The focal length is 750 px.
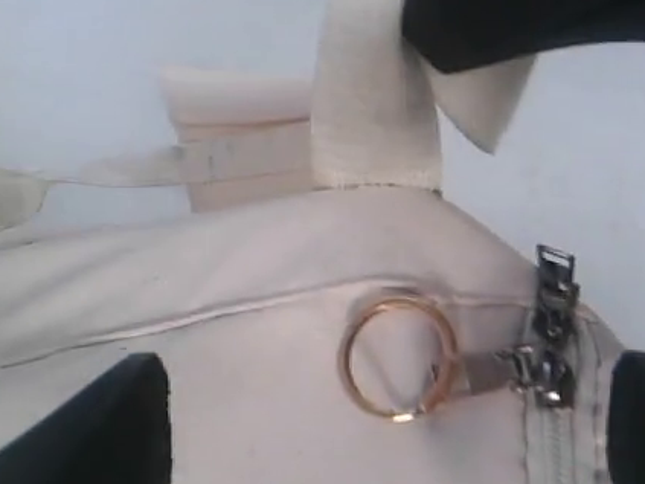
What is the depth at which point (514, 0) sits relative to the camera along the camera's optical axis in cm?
14.0

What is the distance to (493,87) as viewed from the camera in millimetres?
180

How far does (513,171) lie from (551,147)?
3.7 centimetres

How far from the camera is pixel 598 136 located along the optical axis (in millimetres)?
508

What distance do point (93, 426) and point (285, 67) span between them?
468 millimetres

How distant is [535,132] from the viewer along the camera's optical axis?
1.682 ft

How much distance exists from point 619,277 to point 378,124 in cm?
30.5

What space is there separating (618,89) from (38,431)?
526 mm

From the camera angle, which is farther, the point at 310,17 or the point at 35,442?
the point at 310,17

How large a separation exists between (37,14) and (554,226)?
0.413 metres

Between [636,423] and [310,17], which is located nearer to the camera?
[636,423]

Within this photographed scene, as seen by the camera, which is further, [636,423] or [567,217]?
[567,217]

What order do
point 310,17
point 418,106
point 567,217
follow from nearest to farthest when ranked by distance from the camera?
point 418,106 → point 567,217 → point 310,17

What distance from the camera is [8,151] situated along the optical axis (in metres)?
0.495

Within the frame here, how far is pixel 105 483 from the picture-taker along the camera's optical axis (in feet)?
0.321

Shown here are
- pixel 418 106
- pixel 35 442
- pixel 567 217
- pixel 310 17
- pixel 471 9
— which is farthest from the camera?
pixel 310 17

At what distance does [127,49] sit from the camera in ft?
1.827

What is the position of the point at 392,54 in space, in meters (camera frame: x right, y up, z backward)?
(0.016, 0.044, -0.172)

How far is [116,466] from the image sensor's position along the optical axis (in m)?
0.101

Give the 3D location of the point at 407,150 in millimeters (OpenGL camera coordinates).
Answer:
(22, 24, -196)

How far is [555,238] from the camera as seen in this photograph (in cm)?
46.0

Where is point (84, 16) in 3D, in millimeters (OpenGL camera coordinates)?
(-179, 172, -582)

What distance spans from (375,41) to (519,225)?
31.9 cm
